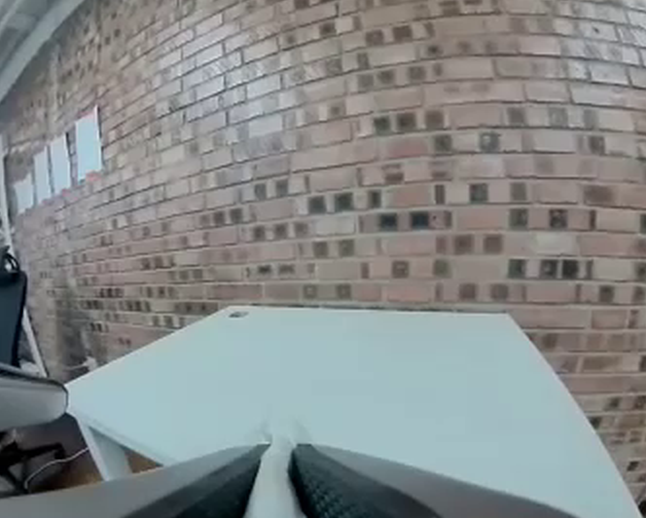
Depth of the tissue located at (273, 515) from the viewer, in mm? Approximately 67 millimetres
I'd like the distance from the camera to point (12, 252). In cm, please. Approximately 153.5 centimetres
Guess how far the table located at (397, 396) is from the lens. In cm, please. Approximately 36.3 centimetres
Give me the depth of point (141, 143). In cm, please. Approximately 97.0 centimetres
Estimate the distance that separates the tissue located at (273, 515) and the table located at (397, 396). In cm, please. Approximately 33.6 centimetres
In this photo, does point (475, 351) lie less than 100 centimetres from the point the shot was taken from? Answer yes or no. Yes
